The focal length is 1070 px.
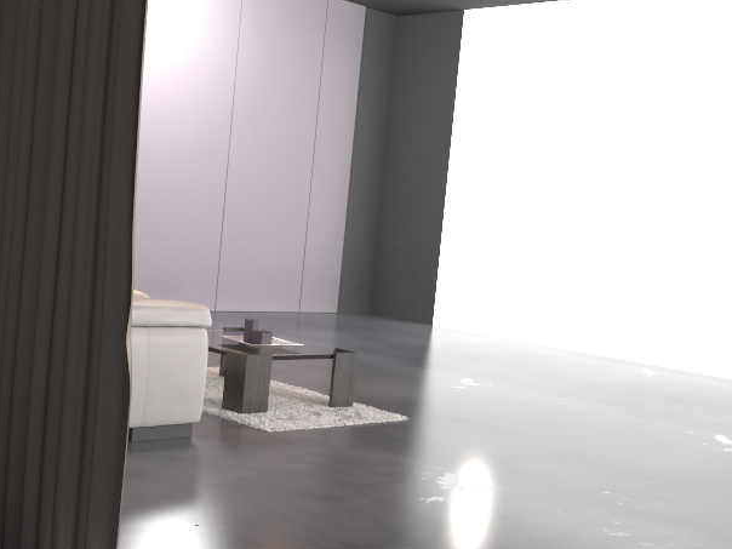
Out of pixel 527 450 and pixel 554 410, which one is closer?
pixel 527 450

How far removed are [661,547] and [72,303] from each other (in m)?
2.26

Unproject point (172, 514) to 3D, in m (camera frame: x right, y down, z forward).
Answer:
(-0.58, 0.72, 3.20)

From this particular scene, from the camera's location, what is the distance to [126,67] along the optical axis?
5.63ft

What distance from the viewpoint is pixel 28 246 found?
76.6 inches

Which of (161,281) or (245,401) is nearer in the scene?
(245,401)

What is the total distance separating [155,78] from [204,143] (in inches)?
28.5

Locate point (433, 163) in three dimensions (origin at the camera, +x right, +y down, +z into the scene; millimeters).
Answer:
(648, -1078, 10408)

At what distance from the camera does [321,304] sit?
1045 cm

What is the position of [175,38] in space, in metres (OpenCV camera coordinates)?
(-1.60, -1.98, 8.97)

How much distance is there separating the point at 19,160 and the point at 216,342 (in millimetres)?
3301

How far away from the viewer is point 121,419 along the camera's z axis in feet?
5.70

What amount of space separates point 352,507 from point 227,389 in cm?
154

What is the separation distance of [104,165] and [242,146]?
25.9 feet

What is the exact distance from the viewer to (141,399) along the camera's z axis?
4.07 m

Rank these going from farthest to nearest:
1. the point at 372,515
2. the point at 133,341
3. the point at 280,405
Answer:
the point at 280,405 → the point at 133,341 → the point at 372,515

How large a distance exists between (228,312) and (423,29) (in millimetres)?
3405

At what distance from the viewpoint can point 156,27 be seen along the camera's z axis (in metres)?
8.83

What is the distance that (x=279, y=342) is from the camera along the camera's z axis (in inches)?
211

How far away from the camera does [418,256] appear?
1050cm

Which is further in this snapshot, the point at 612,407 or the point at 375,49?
the point at 375,49

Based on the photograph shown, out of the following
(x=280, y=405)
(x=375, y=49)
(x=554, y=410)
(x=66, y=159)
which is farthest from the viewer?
(x=375, y=49)

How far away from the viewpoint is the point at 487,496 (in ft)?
12.5
